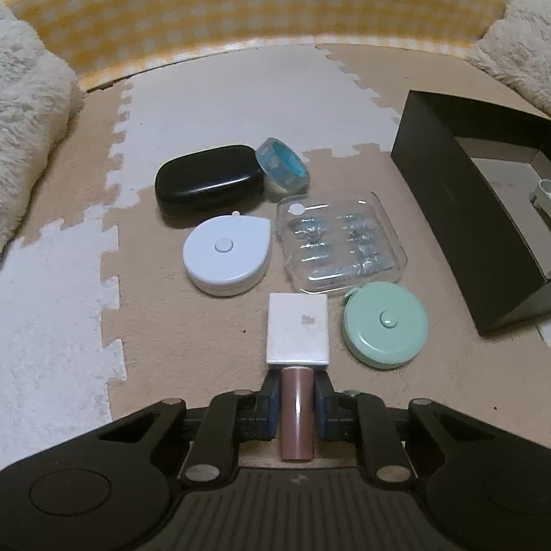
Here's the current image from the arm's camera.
Toward the black box at (442, 160) in the image: is the white square block at (297, 330) moved up or down?
up

Assuming the black box at (442, 160) stays put, should the mint tape measure at (386, 325) be carried down or up in the picture to reach it?
up

If the robot picked up the black case at (210, 180), would it need to carry it left or right to reach the black box at (442, 160)?
right

Direction check: does moving the rose-brown cylinder to the black box at (442, 160) mean going left or right in the image?
right

